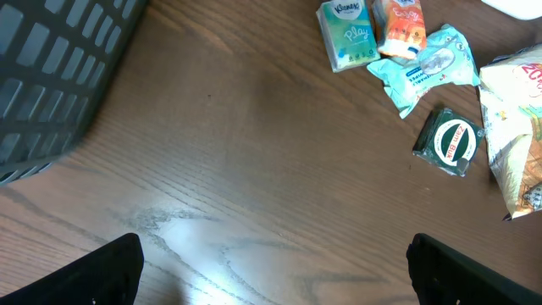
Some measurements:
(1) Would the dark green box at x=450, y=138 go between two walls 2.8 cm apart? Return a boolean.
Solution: False
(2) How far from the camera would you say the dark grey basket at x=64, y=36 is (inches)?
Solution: ~7 in
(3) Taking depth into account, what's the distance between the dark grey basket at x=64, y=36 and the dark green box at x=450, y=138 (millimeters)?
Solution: ~384 mm
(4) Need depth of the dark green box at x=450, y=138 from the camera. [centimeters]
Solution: ~32 cm
